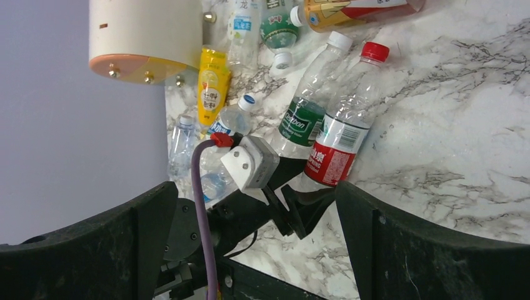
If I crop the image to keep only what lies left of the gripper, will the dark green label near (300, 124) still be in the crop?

no

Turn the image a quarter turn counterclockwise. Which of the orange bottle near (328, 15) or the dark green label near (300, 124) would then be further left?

the orange bottle

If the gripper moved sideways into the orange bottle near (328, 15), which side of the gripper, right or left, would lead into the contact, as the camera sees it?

right

